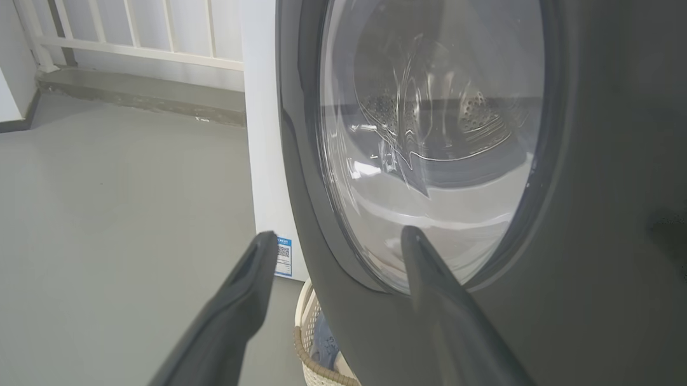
How far does the camera sit from the spot at pixel column 13, row 354, in centimeters? Answer in JSON.
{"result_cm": 49.3}

please estimate depth for the white railing at pixel column 133, row 23
Answer in centimeters. Answer in JSON.
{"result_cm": 120.5}

Please tell me whether the spot at pixel column 149, row 82 or the spot at pixel column 85, row 173 is farther from the camera. Answer in JSON.
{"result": "spot at pixel column 149, row 82"}

What depth does the camera see the spot at pixel column 152, row 11 at, in centimeters? Answer in JSON.
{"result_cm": 118.1}

What is the distance between the camera and the spot at pixel column 88, row 164, in centimeters? Answer in JSON.
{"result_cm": 94.9}

Estimate the distance between the camera and the spot at pixel column 132, row 304. Answer in centimeters. Answer in JSON.
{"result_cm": 59.5}

